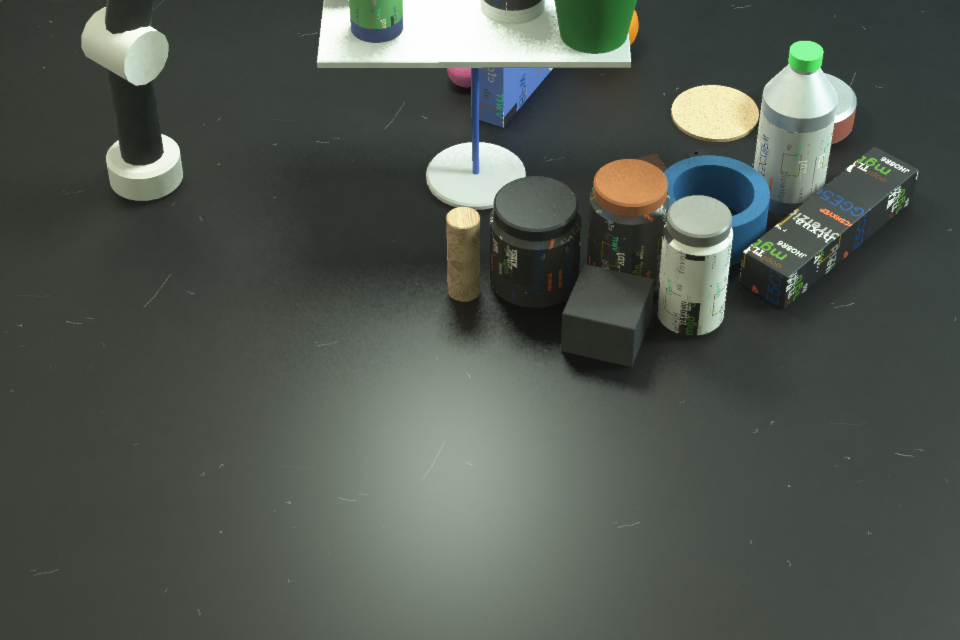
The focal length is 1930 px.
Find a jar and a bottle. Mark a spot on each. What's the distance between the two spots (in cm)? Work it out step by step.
Jar: at (694, 265), depth ≈ 165.7 cm
Bottle: at (796, 129), depth ≈ 176.8 cm
Gap in the image plane ≈ 16.5 cm
Depth gap = 176.8 − 165.7 = 11.1 cm
Straight-line distance = √(gap in the image plane² + depth gap²) = √(16.5² + 11.1²) = 19.9 cm
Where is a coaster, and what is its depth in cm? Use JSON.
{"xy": [715, 113], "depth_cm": 194.6}
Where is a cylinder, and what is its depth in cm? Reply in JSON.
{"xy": [463, 253], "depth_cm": 171.5}
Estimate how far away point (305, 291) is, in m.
1.768
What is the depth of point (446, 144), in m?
1.919
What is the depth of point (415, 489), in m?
1.596
